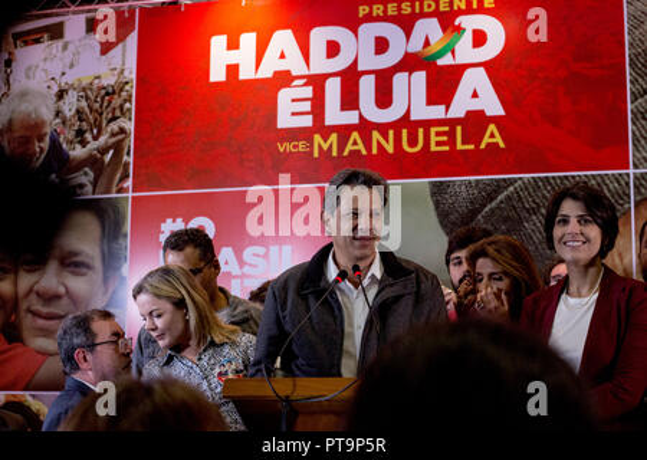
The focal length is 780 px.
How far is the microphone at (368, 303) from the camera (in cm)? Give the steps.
Edges: (353, 264), (380, 341)
Real size across the view ≈ 31.7 cm
Size in pixels = √((380 − 353)² + (341 − 264)²) = 82 px
Distance from the camera = focal length × real size ÷ size in pixels = 780 × 31.7 ÷ 82 = 301.5 cm
